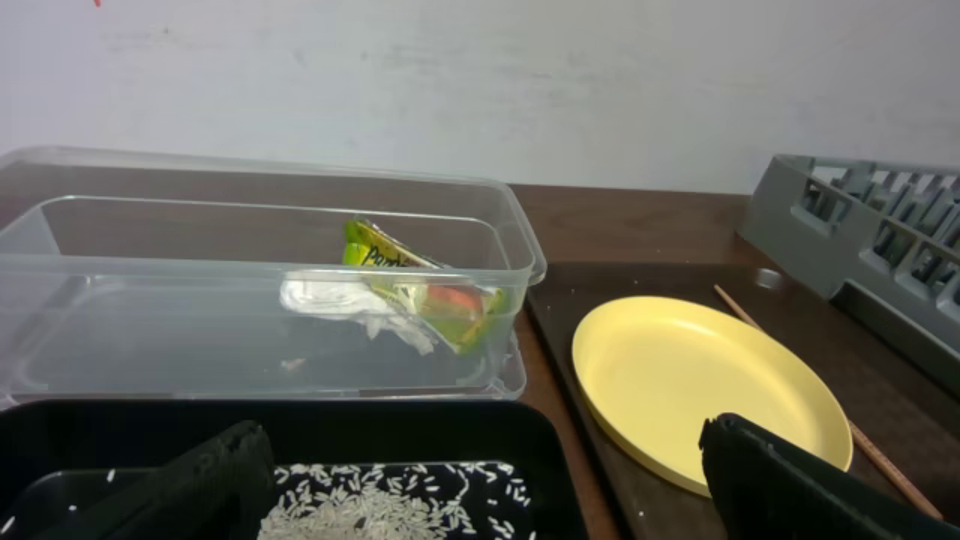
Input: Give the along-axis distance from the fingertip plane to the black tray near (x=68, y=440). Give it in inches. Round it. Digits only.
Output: 4
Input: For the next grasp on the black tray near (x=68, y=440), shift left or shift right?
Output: left
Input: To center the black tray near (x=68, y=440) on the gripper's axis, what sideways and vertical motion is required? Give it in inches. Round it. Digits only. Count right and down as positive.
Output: [-8, 4]
